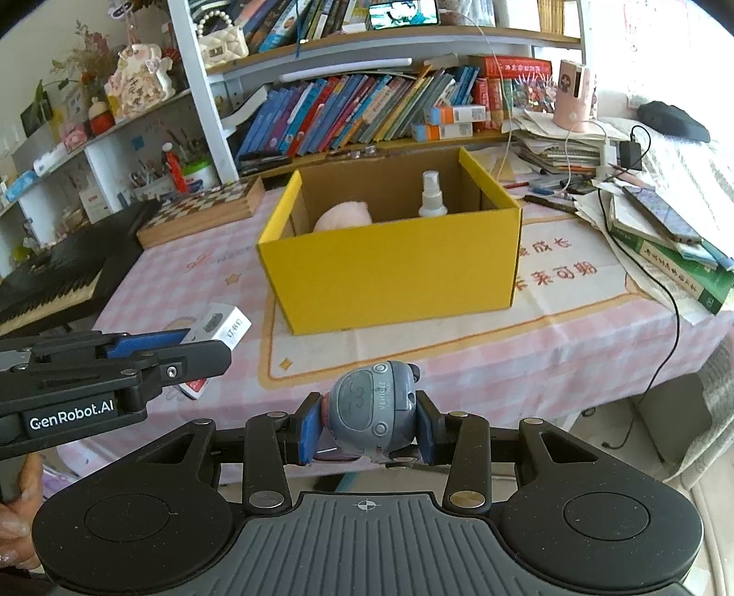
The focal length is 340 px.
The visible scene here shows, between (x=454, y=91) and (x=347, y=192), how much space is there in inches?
20.36

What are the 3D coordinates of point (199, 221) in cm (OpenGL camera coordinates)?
(-35.1, 20.0, -63.1)

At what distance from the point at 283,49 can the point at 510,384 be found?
0.76 meters

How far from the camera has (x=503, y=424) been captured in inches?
14.89

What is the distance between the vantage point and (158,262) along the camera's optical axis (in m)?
0.58

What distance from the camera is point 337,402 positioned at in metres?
0.12

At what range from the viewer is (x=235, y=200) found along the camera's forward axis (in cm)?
61.8

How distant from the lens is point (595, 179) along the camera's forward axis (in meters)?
0.54

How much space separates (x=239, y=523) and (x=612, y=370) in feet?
1.42

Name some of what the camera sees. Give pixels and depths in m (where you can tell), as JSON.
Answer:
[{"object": "chessboard", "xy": [201, 210], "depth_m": 0.622}, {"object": "white spray bottle", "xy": [432, 194], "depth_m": 0.359}, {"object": "pink plush", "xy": [341, 217], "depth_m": 0.408}, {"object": "keyboard", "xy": [55, 270]}, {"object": "pink checked cloth", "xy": [215, 270], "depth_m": 0.510}, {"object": "round grey-blue toy vehicle", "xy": [370, 405], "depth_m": 0.117}]

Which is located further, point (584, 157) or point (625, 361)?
point (584, 157)

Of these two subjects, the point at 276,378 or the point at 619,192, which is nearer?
the point at 276,378

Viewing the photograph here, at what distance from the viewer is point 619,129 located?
0.77 meters

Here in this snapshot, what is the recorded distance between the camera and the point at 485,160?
2.207 feet

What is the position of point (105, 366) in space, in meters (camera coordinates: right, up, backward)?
(-0.097, -0.018, -0.098)

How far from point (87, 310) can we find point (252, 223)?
41.0cm

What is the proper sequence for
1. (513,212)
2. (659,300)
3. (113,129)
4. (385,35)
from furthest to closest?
(113,129) → (385,35) → (659,300) → (513,212)

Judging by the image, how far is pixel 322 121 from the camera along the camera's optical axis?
734mm
